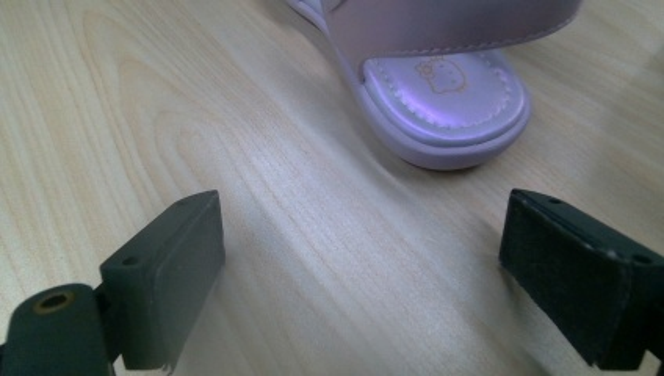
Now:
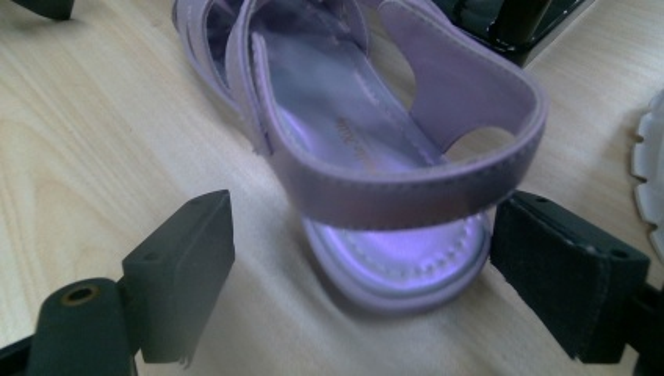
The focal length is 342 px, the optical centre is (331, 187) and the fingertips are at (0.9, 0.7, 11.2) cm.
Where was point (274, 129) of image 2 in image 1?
out of view
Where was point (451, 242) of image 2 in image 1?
[495, 102]
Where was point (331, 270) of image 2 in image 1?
[383, 127]
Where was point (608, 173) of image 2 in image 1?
[648, 81]
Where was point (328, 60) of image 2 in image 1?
out of view
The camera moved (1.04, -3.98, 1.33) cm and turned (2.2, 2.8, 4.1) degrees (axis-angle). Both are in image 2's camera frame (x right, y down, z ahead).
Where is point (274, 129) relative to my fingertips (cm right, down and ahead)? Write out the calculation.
Match in image 1: out of view, so can't triangulate
Depth ≈ 7.3 cm
Right of the camera = (x - centre x) × depth / focal length = (274 - 331) × 7.3 / 342 = -1.2 cm
Down from the camera = (y - centre y) × depth / focal length = (129 - 187) × 7.3 / 342 = -1.2 cm
Offset = (right, down, depth) - fingertips = (-1.2, -1.2, 7.3) - (0.9, 0.7, 11.2) = (-2.1, -1.9, -3.9) cm
Between the fingers? no
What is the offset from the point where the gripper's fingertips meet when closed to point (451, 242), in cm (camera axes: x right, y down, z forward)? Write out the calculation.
Match in image 1: (495, 102)
Lens distortion: small
With the camera's turn undone = (495, 102) rotated by (-2.2, -2.8, -4.1) degrees = (468, 107)
Shift in y = 107 - 242 = -135 px
Pixels from centre = 107 - 187 = -80 px
Depth = (focal length × move down - pixels from centre × move ahead) / shift = (342 × (-3.98) - (-80) × 1.33) / (-135) = (-1361.16 - (-106.4)) / (-135) = -1254.76 / (-135) = 9.3 cm
Right of the camera = (x - centre x) × depth / focal length = (451 - 331) × 9.3 / 342 = 3.3 cm
Down from the camera = (y - centre y) × depth / focal length = (242 - 187) × 9.3 / 342 = 1.5 cm
Offset = (right, down, depth) - fingertips = (3.3, 1.5, 9.3) - (0.9, 0.7, 11.2) = (2.4, 0.8, -1.9) cm
Between the fingers? maybe
